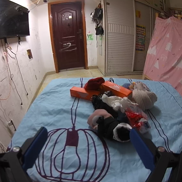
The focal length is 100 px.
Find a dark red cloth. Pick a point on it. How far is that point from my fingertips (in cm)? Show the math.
Where the fingertips would meet: pixel (88, 127), depth ≈ 13.1 cm
Dark red cloth: pixel (95, 83), depth ≈ 27.4 cm
Ahead = object depth - fingertip depth = 27.4 - 13.1 = 14.3 cm
Right of the fingertips ≈ 1.9 cm
Down from the fingertips ≈ -8.7 cm
Straight-line distance = √(ahead² + right² + down²) = √(14.3² + 1.9² + (-8.7)²) = 16.8 cm
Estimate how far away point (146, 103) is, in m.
0.217
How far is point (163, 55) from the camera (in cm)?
115.7
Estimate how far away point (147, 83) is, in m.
0.367
